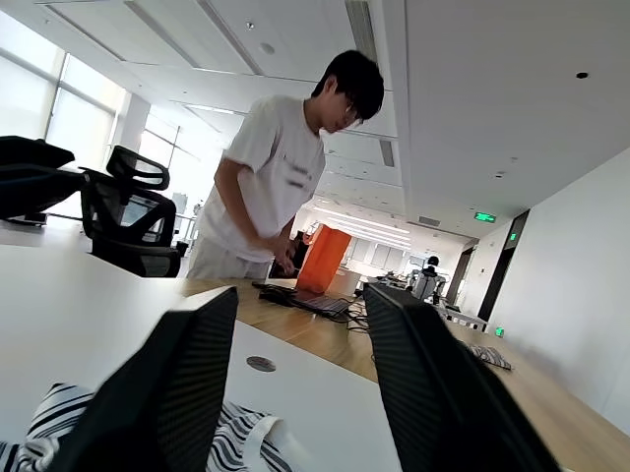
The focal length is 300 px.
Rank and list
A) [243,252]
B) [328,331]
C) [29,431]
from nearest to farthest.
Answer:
[29,431]
[328,331]
[243,252]

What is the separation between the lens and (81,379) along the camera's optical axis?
0.928 feet

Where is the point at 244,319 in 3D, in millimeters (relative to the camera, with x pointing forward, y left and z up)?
(606, 138, -126)

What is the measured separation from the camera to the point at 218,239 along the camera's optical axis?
0.956 metres

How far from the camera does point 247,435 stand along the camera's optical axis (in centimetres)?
26.4

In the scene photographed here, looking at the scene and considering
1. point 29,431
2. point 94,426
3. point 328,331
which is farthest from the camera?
point 328,331

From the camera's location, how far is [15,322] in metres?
0.350

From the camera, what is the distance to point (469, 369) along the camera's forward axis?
61mm

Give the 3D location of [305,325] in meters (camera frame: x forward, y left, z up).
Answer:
(0.683, 0.015, -0.159)

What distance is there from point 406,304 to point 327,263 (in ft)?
3.465

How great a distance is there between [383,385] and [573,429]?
80.5cm

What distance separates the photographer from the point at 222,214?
0.942 m

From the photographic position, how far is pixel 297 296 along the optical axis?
923 mm

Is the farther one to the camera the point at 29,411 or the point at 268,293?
the point at 268,293

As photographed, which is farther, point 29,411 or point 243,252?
point 243,252

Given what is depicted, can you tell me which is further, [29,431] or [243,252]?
[243,252]

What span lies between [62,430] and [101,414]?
24.7 cm

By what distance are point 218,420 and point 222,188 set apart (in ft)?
2.950

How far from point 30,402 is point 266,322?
411 millimetres

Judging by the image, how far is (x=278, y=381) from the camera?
15.37 inches

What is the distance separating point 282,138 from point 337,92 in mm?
216

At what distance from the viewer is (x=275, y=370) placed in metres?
0.416

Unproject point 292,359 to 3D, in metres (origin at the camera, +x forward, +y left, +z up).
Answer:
(0.469, 0.031, -0.161)
